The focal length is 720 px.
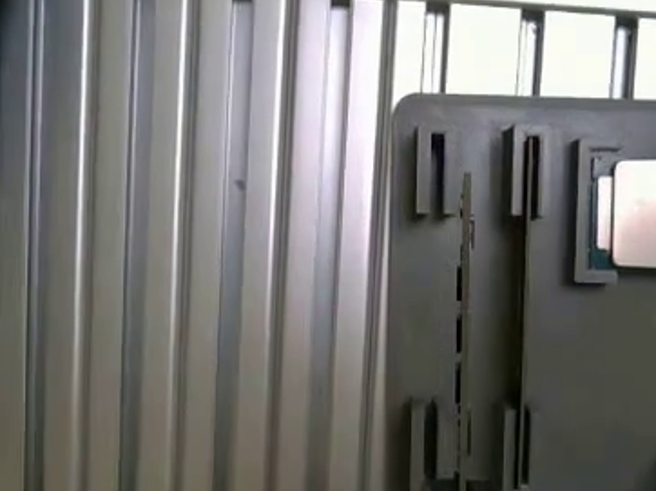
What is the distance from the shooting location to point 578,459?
0.28 metres

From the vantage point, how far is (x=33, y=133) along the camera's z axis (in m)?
0.31

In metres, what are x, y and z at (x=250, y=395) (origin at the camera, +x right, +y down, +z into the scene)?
(-0.032, 0.063, 0.301)

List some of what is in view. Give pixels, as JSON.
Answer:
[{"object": "ram", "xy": [461, 325]}]

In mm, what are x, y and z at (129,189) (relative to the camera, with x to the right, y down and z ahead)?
(-81, -23, 307)

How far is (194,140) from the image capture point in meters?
0.30

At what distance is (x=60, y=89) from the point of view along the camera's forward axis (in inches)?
12.11

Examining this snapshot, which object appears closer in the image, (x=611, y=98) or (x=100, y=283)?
(x=611, y=98)

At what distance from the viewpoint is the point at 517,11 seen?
29.4 centimetres

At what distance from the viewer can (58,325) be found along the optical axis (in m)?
0.31

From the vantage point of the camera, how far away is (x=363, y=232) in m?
0.30

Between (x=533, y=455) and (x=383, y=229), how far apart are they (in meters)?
0.11

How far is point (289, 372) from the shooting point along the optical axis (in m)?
0.30

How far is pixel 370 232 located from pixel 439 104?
0.194 ft

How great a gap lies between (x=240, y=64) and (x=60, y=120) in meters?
0.08

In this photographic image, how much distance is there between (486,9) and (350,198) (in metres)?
0.10

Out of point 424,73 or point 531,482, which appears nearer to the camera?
point 531,482
